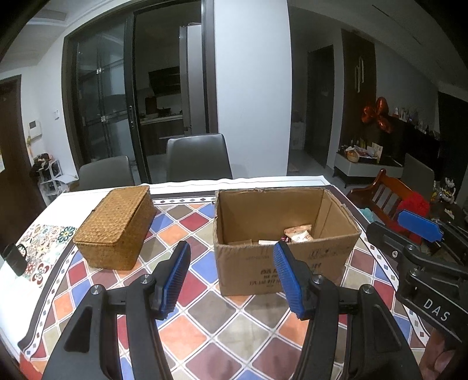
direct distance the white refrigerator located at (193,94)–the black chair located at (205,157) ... 71.6 cm
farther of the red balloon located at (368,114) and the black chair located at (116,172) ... the red balloon
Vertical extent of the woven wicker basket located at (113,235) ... 9.4 cm
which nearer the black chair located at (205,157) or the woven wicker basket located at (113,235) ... the woven wicker basket
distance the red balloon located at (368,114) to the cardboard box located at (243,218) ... 264.9 cm
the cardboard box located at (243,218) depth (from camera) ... 38.3 cm
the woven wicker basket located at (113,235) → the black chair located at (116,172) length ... 61.7 cm
